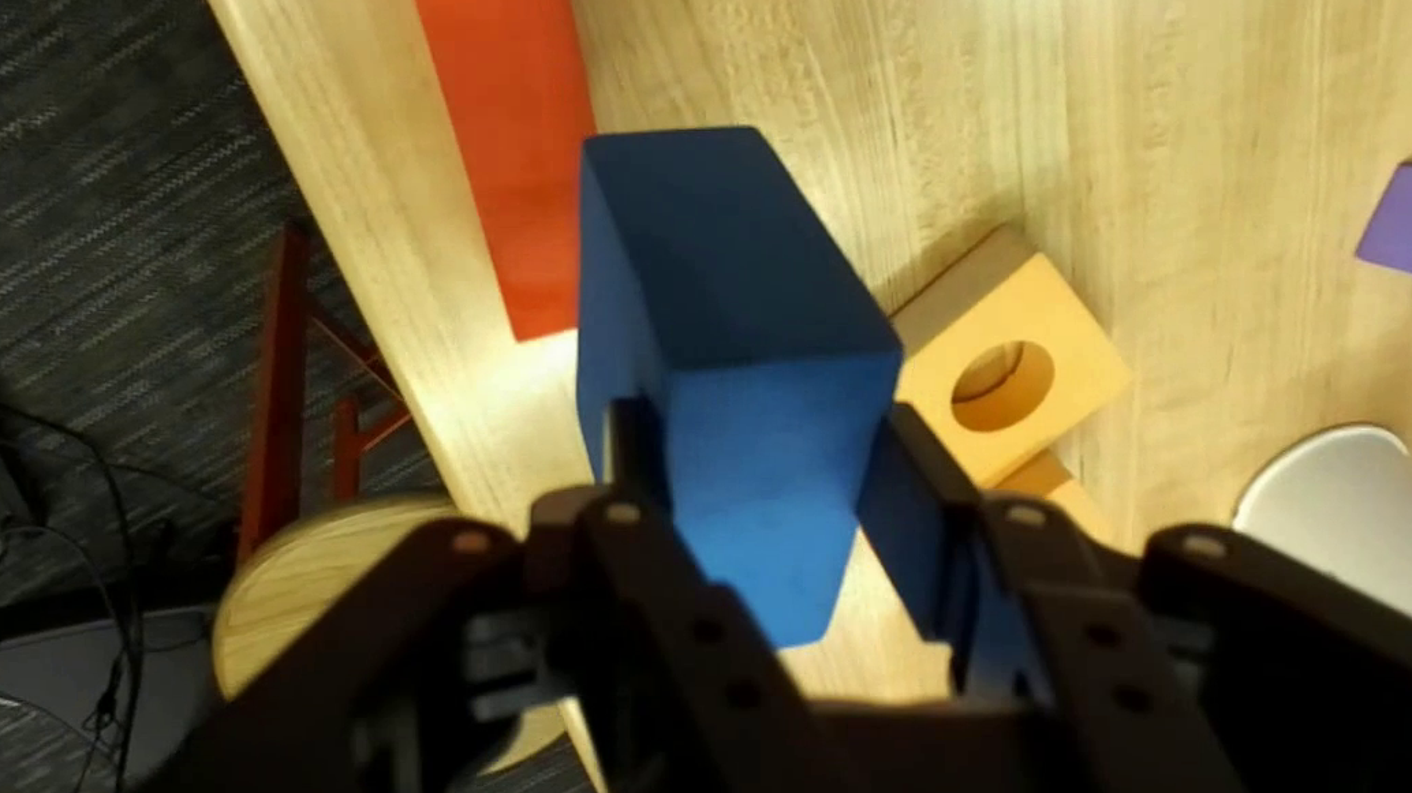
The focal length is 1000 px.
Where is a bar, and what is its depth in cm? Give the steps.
Position in the image: (511, 98)
Edge pixels: (445, 106), (585, 69)
Size in the image = sqrt((585 - 445)^2 + (106 - 69)^2) = 145 px
Physical size: about 3.7 cm
Distance from the camera = focal length * physical size / size in the image = 1000 * 3.7 / 145 = 25.5 cm
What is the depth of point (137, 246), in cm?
130.9
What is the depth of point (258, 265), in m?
1.360
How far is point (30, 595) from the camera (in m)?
1.528
